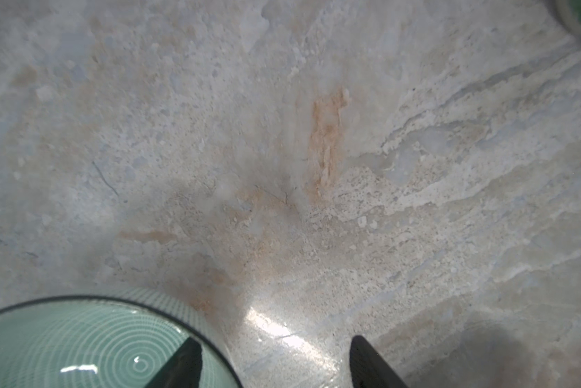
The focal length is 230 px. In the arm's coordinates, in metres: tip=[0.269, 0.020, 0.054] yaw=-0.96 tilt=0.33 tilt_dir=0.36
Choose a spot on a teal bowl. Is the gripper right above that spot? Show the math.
Teal bowl: pixel (76, 360)
Going straight down, the gripper lands at: (270, 292)
Gap right in the picture ~ -0.104 m
Gap up in the picture ~ -0.027 m
Picture right, in the arm's axes = (cos(yaw), sin(yaw)) = (cos(-0.96), sin(-0.96)) = (0.574, -0.819)
Picture up, in the arm's axes = (-sin(yaw), cos(yaw)) = (0.819, 0.574)
Move = gap right * picture right + gap up * picture up = -0.104 * (0.574, -0.819) + (-0.027) * (0.819, 0.574) = (-0.082, 0.070) m
Goal = tip + move = (0.269, 0.020) + (-0.082, 0.070) = (0.187, 0.090) m
Distance to move = sqrt((-0.082)**2 + 0.070**2) = 0.108 m
Lined up (within 0.02 m)? 0.108 >= 0.02, so no
